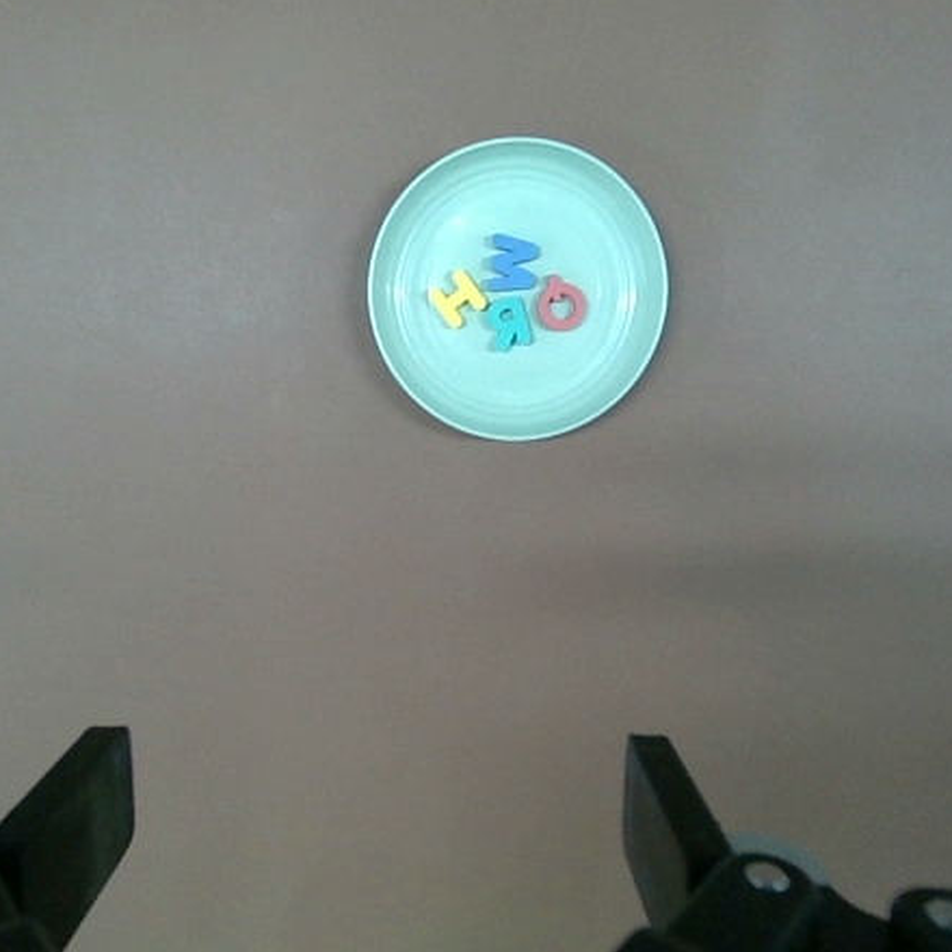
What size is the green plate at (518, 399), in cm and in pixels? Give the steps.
Actual size ≈ 20.1 cm
Edge pixels: (450, 154), (585, 424)
Size in the image = √((585 − 450)² + (424 − 154)²) = 302 px
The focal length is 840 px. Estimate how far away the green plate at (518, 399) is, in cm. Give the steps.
Depth = focal length × actual size ÷ size in the image = 840 × 20.1 ÷ 302 = 55.9 cm
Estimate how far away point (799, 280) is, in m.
0.581
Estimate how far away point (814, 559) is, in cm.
60.7
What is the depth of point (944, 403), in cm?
59.0
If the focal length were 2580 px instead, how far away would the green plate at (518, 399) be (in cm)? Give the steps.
Depth = focal length × actual size ÷ size in the image = 2580 × 20.1 ÷ 302 = 171.7 cm
